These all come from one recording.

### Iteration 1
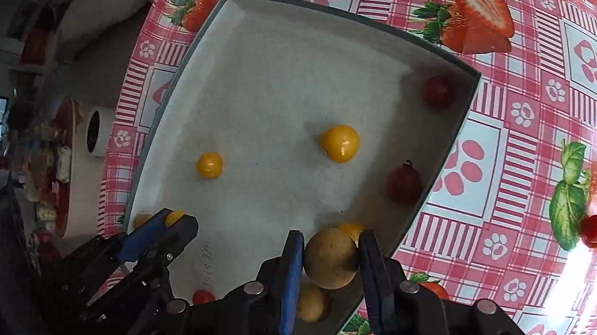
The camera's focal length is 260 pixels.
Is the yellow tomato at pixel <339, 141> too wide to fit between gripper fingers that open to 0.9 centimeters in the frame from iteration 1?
Yes

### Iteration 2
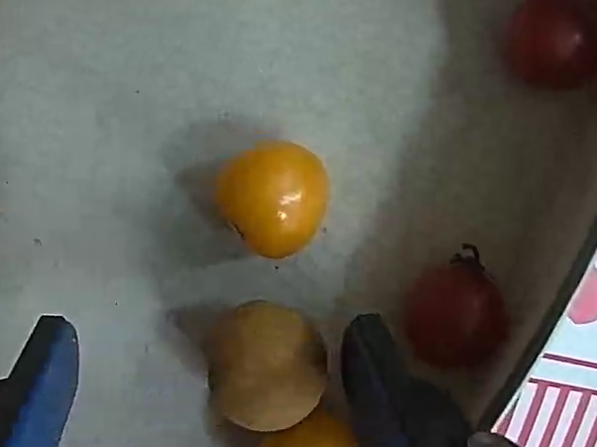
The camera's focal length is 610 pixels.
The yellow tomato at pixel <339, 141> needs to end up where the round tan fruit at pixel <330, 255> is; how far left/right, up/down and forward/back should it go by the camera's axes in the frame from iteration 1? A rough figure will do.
Left 1 centimeter, down 5 centimeters and back 5 centimeters
